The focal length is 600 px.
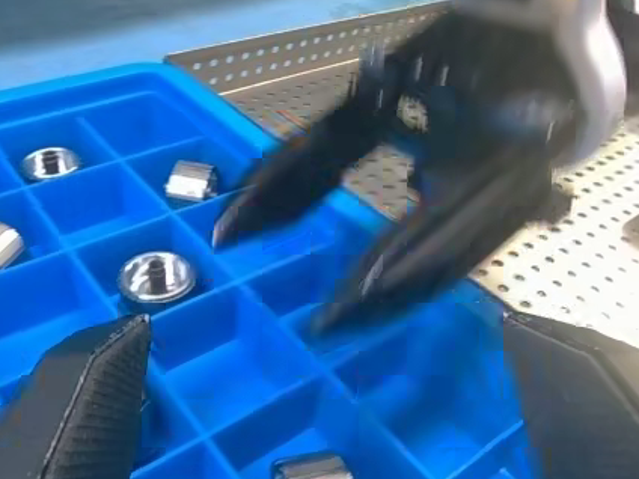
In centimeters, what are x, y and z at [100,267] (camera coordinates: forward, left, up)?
(25.7, 9.9, -1.3)

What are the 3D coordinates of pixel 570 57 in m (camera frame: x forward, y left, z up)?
(0.177, -0.071, 0.052)

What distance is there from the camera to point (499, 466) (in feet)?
0.722

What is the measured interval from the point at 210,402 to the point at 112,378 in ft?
0.493

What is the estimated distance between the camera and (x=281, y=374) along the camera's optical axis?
0.232 metres

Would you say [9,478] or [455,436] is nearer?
[9,478]

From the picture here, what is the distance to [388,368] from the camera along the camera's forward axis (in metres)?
0.245

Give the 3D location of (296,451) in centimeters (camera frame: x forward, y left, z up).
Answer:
(21.3, 0.9, -7.9)

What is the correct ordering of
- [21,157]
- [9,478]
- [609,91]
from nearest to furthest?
1. [9,478]
2. [609,91]
3. [21,157]

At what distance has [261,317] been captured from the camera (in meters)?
0.234

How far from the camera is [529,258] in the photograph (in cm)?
35.4

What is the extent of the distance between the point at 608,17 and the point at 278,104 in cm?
31.1

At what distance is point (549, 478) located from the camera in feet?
0.290

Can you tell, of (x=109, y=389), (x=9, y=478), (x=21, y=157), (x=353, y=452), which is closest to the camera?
(x=9, y=478)

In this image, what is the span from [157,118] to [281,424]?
0.221m

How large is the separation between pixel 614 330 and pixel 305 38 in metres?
0.340

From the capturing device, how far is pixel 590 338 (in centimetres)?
8.7

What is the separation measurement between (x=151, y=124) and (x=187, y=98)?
0.036m

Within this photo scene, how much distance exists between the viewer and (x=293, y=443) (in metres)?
0.216

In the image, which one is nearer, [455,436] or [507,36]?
[507,36]

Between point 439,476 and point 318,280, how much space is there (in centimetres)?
10.1

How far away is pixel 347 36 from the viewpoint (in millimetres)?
546
